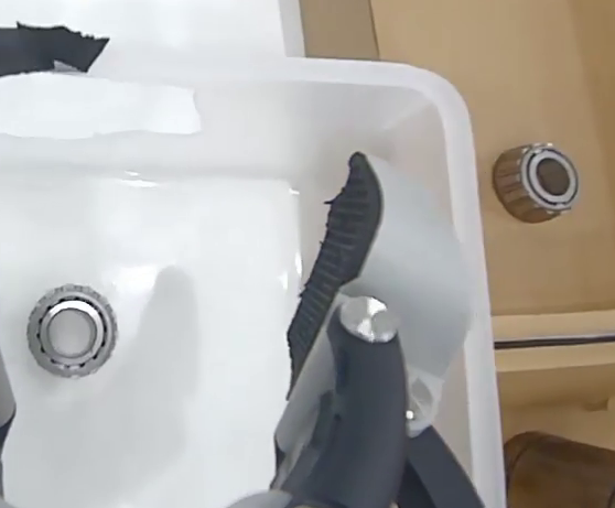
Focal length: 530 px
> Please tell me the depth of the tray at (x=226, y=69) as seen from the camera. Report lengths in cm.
Close to 15.3 cm.
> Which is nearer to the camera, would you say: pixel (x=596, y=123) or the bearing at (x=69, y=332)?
Going with the bearing at (x=69, y=332).
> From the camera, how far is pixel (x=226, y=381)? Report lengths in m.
Maybe 0.239 m.
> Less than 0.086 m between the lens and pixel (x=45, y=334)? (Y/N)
N
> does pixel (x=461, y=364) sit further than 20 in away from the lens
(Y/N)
N
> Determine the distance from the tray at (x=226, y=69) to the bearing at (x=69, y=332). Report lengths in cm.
Best guess: 12.5 cm.
